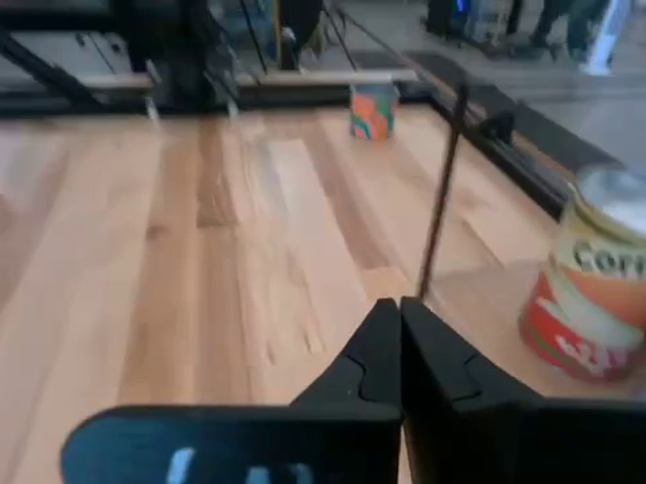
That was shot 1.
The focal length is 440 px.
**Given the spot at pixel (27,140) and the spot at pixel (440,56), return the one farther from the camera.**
The spot at pixel (440,56).

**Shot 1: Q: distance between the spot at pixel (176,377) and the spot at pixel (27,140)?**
Approx. 42.9 centimeters.

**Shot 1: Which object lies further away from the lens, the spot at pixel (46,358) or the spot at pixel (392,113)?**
The spot at pixel (392,113).

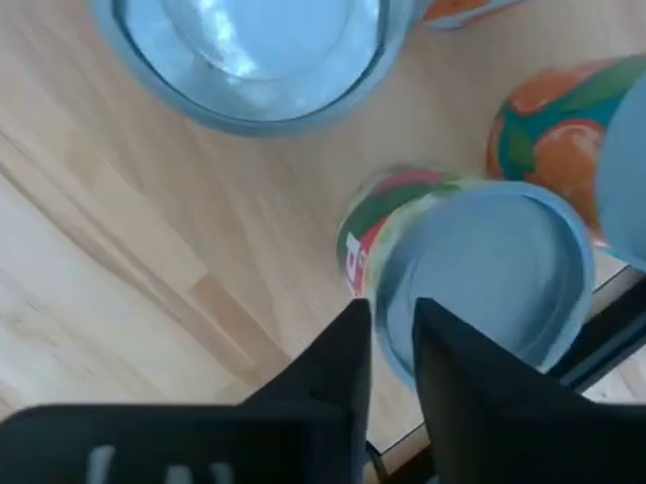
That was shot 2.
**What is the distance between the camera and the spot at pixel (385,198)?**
Approx. 16.8 centimeters.

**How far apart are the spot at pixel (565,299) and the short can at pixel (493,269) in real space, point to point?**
Approx. 3.0 centimeters.

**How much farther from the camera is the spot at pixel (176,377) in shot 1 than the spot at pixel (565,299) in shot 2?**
14.4 centimeters.

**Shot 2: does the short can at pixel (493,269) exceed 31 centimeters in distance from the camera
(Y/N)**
N.

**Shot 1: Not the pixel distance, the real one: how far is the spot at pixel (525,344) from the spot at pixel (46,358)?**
Approx. 29.7 centimeters.

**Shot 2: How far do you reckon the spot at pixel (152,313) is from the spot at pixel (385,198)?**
Approx. 11.4 centimeters.

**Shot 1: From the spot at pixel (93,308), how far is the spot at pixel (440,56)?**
Approx. 418.3 centimeters.

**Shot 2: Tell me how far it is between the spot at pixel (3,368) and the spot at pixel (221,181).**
Approx. 12.4 centimeters.

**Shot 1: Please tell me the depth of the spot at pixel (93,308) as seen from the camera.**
Approx. 32.6 centimeters.

